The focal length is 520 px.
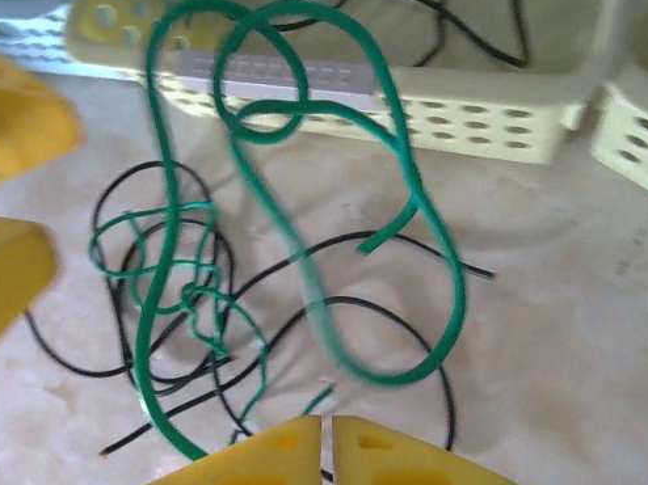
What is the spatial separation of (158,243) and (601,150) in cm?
21.3

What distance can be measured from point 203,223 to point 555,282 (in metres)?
0.169

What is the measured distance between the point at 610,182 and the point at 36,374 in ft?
0.988

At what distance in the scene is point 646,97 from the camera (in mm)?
137

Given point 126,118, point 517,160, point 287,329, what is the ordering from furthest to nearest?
point 126,118 > point 287,329 > point 517,160

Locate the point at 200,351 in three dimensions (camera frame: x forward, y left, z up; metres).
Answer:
(0.253, 0.061, -0.054)

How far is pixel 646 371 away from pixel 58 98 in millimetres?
225

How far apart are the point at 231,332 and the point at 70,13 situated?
15.6 centimetres

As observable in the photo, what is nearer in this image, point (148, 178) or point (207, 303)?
point (207, 303)

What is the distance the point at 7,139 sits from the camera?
0.510ft

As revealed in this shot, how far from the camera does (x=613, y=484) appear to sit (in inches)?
7.42

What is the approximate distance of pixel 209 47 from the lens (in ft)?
0.945

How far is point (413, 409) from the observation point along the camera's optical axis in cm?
21.6

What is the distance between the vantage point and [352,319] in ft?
0.764

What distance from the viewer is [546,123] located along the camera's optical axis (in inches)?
6.86

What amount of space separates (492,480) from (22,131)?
158 millimetres

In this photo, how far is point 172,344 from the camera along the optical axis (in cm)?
25.8

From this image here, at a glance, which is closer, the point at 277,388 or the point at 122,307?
the point at 277,388

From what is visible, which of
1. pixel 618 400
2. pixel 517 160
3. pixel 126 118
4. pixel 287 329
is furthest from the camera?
pixel 126 118

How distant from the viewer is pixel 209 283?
253 millimetres

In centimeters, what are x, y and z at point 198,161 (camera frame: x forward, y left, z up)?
(27.8, 6.8, 4.3)

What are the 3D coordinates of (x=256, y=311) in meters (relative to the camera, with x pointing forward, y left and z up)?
(0.248, 0.033, -0.033)

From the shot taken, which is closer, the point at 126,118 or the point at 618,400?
the point at 618,400
